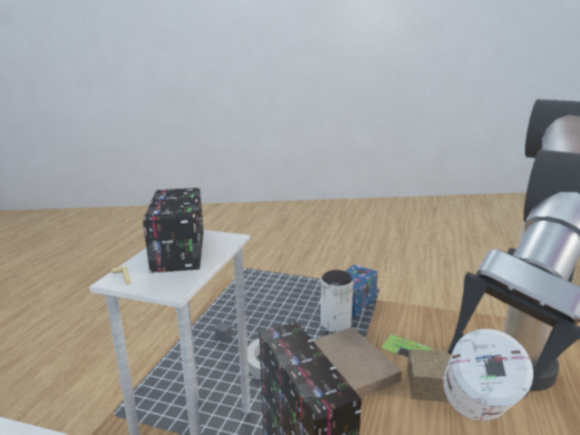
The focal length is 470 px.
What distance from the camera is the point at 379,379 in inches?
32.53

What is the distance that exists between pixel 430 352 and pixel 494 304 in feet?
6.523

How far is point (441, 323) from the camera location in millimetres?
1027

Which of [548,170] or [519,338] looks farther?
[519,338]

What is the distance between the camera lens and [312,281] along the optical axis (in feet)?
3.980

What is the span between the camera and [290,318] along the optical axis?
1053 millimetres

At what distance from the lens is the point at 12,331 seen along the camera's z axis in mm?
2426

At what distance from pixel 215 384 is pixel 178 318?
361 millimetres

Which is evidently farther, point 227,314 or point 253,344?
point 227,314

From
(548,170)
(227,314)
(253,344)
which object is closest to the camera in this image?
(548,170)

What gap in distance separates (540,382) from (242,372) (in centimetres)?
52.0

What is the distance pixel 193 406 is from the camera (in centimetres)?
59.0

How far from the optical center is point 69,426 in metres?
1.820

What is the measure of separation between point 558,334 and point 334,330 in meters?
0.547

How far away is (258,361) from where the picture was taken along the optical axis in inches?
34.52

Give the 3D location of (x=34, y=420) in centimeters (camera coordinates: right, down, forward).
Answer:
(-101.1, 80.3, 185.3)

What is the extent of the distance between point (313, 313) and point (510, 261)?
23.95 inches

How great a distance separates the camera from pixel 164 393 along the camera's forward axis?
0.833m

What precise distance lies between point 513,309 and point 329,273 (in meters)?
0.356

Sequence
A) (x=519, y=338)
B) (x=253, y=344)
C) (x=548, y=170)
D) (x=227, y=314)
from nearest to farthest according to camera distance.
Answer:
(x=548, y=170) < (x=519, y=338) < (x=253, y=344) < (x=227, y=314)

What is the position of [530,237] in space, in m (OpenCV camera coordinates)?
(0.277, 0.023, 0.538)

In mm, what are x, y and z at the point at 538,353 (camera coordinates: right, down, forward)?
(441, 242, 828)
